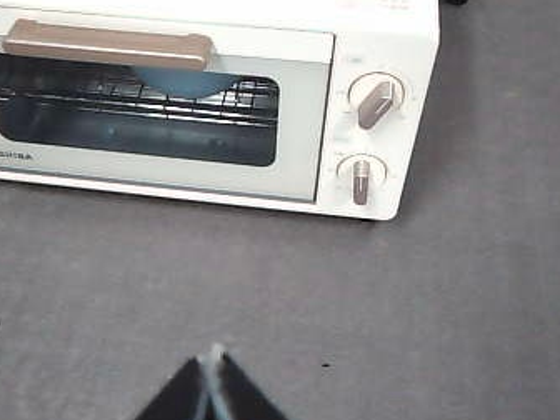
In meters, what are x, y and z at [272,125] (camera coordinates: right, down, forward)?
(-0.006, -0.061, 0.547)

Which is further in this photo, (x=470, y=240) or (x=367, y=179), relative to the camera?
(x=470, y=240)

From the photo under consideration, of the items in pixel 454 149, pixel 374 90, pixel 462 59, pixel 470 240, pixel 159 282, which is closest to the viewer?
pixel 374 90

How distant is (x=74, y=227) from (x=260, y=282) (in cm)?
16.4

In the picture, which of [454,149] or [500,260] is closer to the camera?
[500,260]

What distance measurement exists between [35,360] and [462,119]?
1.467 ft

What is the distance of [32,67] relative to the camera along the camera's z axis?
1.726 ft

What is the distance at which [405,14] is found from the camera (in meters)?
0.486

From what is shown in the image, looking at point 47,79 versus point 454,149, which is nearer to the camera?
point 47,79

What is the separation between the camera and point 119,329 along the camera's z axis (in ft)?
1.814

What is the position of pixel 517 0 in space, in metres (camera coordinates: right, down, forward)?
(0.262, -0.232, 0.872)

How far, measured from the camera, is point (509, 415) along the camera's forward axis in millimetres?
529

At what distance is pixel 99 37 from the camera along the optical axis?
1.580ft

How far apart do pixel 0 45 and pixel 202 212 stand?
213mm

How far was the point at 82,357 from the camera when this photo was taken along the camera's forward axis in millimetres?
534

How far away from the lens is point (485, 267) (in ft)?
2.017

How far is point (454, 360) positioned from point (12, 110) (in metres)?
0.378

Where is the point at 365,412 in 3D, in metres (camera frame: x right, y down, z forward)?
(0.059, 0.140, 0.523)

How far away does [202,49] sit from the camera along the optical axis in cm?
47.8

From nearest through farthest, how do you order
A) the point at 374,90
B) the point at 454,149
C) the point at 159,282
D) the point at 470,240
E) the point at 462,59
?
1. the point at 374,90
2. the point at 159,282
3. the point at 470,240
4. the point at 454,149
5. the point at 462,59

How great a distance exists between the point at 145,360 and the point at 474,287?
261 millimetres

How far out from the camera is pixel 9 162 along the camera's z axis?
602mm

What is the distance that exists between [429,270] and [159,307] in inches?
8.50
